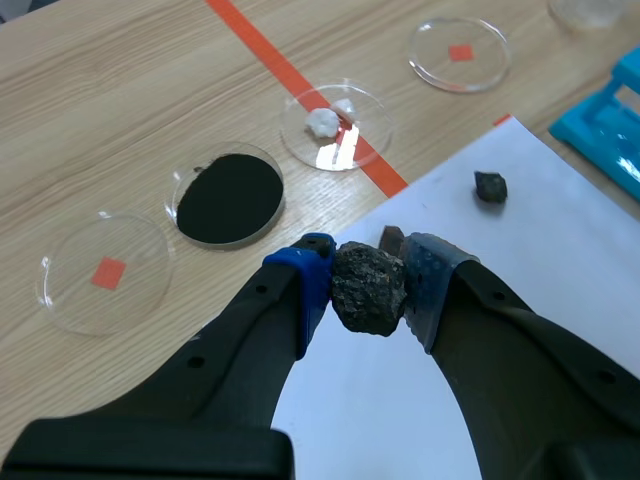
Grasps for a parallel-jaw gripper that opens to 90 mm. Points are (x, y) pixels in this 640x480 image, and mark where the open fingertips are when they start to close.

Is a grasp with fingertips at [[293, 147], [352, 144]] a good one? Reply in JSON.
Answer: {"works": false, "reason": "slips"}

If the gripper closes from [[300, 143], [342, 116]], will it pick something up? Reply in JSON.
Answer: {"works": false, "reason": "blocked"}

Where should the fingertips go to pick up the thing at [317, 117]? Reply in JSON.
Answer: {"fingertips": [[293, 130], [350, 129]]}

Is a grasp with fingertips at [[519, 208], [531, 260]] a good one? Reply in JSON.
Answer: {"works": false, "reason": "misses"}

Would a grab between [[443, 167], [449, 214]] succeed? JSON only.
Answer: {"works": false, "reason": "misses"}

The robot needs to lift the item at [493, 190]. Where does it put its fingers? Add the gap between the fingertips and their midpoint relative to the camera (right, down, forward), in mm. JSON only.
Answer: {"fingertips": [[484, 168], [491, 215]], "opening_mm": 40, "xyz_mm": [122, -42, 292]}

